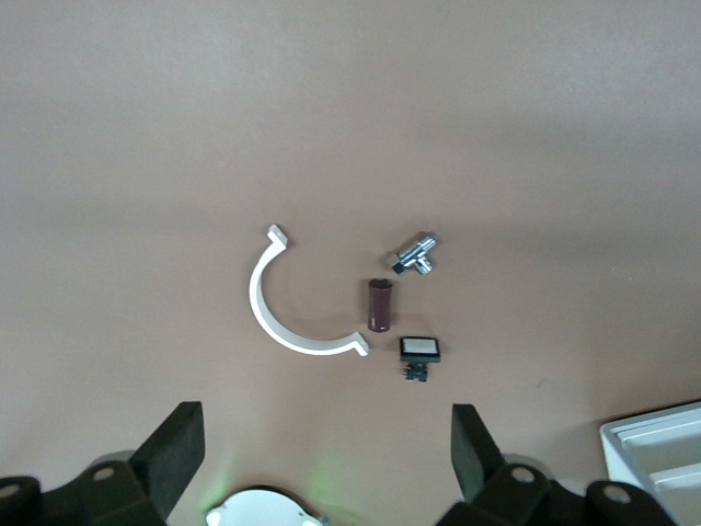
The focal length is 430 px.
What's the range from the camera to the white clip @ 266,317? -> Roughly 54.4 cm.
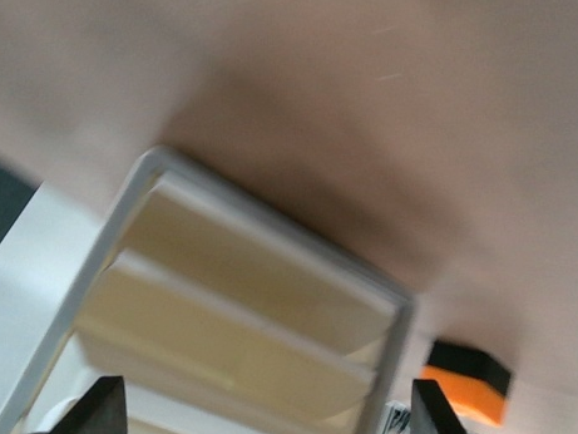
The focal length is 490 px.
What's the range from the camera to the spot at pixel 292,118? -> Roughly 27.1 cm.
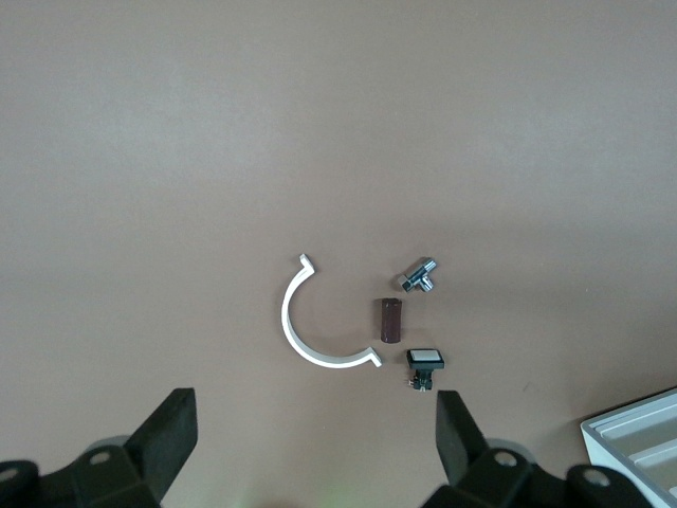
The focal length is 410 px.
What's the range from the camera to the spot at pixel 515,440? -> Roughly 67.0 cm.
